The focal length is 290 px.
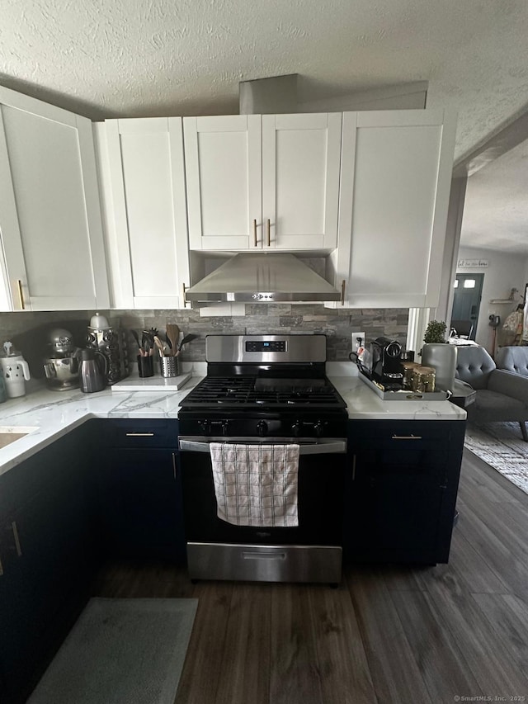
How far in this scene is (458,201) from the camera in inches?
109

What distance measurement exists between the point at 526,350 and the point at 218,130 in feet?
14.2

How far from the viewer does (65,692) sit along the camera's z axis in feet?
3.80

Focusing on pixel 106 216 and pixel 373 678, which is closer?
pixel 373 678

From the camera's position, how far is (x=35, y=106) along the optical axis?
1.39m

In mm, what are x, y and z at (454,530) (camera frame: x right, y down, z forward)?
(1276, 1195, 1965)

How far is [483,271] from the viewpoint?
265 inches

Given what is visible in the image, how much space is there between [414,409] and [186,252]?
4.82ft

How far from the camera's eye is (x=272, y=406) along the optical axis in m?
1.43

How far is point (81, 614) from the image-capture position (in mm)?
1442

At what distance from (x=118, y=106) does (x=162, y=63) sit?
484 mm

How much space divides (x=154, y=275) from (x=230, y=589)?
178 cm

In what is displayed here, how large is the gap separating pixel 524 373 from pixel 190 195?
4.35m

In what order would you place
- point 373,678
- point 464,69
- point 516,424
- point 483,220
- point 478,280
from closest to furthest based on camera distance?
point 373,678, point 464,69, point 516,424, point 483,220, point 478,280

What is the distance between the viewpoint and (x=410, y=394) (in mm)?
1566

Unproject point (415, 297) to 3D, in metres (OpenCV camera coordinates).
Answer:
(0.85, -0.31, 1.65)

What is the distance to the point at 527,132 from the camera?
2.05 m

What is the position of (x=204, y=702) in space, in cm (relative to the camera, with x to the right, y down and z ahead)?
(-23, 135, 113)

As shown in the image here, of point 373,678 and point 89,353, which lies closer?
point 373,678

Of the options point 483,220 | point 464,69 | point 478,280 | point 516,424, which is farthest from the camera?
point 478,280

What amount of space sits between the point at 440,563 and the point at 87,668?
1.79m

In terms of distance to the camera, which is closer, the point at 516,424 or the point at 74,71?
the point at 74,71

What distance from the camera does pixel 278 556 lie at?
153 cm
